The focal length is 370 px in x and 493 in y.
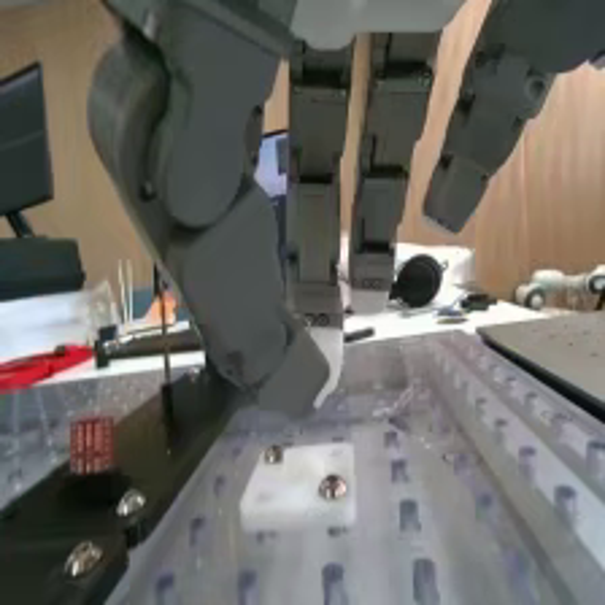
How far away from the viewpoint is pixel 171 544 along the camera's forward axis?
12.4cm

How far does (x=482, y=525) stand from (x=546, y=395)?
3.96 inches

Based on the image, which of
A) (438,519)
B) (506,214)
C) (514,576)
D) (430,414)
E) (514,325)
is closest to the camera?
(514,576)

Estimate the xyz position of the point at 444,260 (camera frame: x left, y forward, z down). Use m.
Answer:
(-0.373, 1.000, -0.083)

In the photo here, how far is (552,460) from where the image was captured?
0.135 m

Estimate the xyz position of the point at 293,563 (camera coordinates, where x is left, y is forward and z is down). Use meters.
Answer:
(0.004, 0.109, 0.058)

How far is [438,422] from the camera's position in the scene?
0.178 meters

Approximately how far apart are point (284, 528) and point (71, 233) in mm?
3293

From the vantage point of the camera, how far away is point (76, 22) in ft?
8.877

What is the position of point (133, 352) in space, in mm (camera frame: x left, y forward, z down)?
(409, 874, 91)

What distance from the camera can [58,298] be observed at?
1.208 m

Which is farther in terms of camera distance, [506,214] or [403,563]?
[506,214]

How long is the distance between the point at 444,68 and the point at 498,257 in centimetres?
97.7

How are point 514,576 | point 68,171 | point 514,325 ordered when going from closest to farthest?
point 514,576
point 514,325
point 68,171

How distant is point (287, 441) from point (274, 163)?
894 millimetres

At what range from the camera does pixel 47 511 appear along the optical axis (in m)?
0.140

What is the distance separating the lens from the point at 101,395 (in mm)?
317

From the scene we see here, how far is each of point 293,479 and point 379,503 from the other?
1.23 inches

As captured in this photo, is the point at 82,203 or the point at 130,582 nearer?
the point at 130,582

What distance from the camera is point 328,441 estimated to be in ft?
0.580

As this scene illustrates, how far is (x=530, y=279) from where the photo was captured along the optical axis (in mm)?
2387

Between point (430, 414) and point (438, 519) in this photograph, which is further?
point (430, 414)

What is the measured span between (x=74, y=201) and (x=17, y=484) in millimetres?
3163
